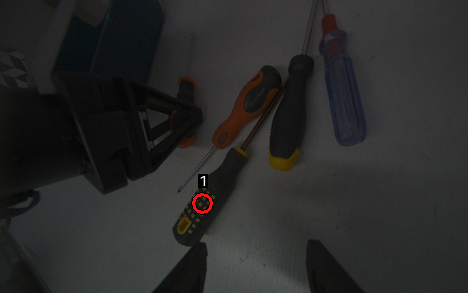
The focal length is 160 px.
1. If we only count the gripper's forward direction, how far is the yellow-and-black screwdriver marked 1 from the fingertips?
4.4 centimeters
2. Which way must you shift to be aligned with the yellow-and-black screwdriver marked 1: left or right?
Left
